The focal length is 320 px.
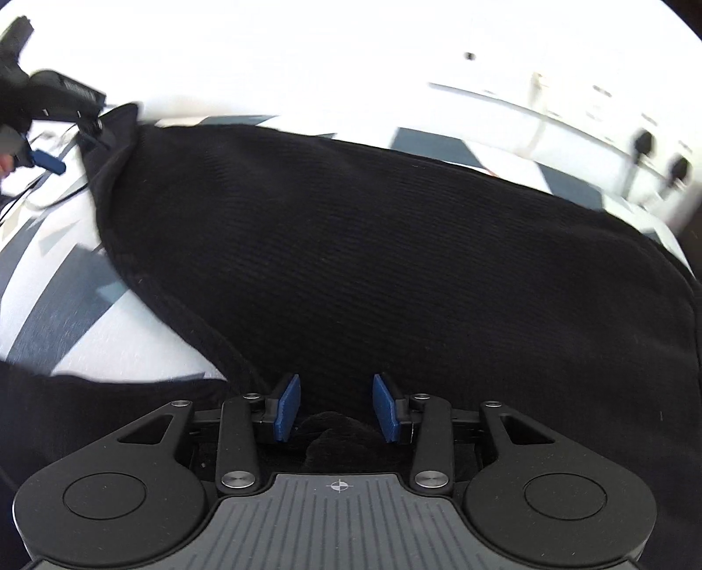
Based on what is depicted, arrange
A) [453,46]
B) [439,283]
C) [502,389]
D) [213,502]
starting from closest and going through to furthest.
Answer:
1. [213,502]
2. [502,389]
3. [439,283]
4. [453,46]

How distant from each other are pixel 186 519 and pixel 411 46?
0.484 metres

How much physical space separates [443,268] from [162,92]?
580mm

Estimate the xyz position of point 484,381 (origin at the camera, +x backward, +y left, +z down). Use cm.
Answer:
(-17.6, -8.9, 4.6)

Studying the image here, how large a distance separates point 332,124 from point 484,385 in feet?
1.368

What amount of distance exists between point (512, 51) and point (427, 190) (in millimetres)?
266

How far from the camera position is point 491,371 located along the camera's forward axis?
18.0cm

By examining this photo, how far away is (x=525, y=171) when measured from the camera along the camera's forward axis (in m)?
0.370

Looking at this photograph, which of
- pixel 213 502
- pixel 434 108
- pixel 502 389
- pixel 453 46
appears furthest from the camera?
pixel 434 108

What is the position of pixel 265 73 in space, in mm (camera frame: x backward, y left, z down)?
(-401, 106, -353)

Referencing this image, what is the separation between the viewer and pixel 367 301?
206 millimetres

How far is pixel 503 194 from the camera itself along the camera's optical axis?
27.2 centimetres

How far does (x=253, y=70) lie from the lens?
400 mm

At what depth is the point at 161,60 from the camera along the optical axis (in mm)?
385

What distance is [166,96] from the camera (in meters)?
0.453

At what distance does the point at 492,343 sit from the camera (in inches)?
7.50

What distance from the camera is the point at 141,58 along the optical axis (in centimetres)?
37.8

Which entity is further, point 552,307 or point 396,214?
point 396,214

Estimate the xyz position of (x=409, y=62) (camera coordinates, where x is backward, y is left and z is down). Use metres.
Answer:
(-0.342, -0.100, -0.323)

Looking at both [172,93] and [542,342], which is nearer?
[542,342]

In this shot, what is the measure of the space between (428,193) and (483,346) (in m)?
0.149

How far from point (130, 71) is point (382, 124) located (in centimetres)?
48.2

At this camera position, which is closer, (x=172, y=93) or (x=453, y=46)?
(x=453, y=46)
